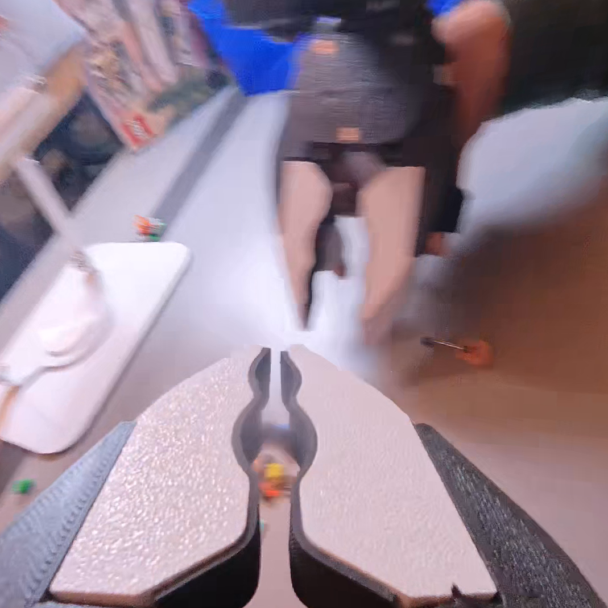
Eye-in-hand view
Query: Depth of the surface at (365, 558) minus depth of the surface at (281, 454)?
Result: -20.4 cm.
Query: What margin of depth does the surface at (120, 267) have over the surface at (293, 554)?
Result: 39.7 cm.
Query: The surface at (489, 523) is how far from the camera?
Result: 7.1 cm.
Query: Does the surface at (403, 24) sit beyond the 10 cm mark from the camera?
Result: Yes.
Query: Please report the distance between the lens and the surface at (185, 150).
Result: 58.4 cm.
